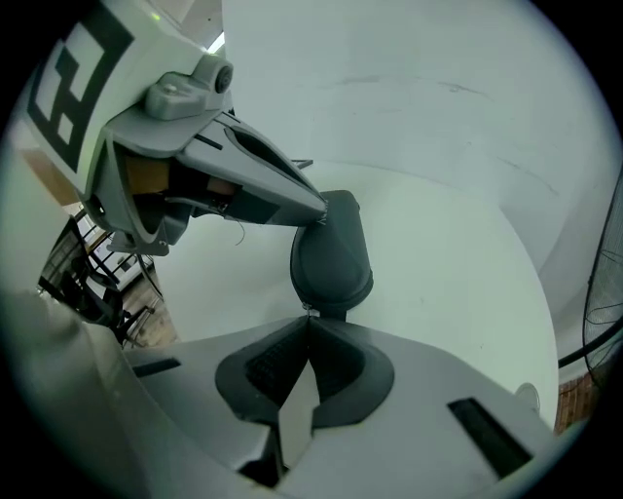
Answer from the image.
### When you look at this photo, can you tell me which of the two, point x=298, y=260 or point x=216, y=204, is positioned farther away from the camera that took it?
point x=298, y=260

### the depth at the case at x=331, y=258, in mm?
107 millimetres

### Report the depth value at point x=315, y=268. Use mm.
107 millimetres

